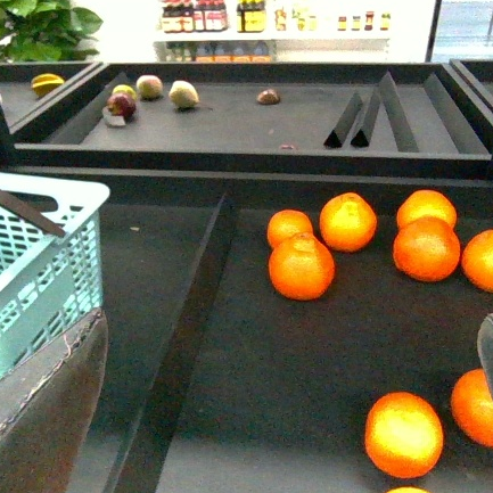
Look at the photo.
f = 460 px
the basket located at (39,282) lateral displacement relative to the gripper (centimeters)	left 23.5
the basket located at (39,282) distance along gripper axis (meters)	0.302
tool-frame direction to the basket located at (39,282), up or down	down
